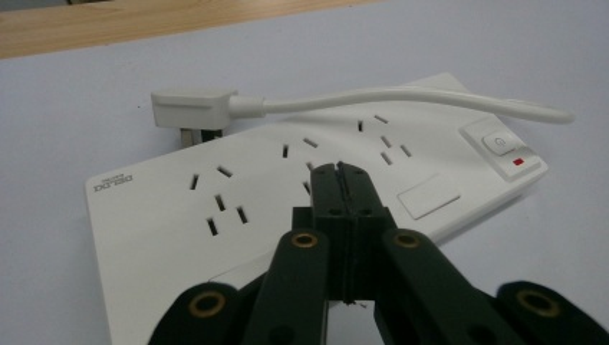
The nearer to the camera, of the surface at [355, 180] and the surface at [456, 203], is the surface at [355, 180].
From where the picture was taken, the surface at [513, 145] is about 7 inches away.
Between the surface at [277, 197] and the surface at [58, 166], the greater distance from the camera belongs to the surface at [58, 166].
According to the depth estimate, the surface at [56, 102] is 7 inches from the camera.
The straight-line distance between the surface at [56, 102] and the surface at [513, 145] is 10 inches.
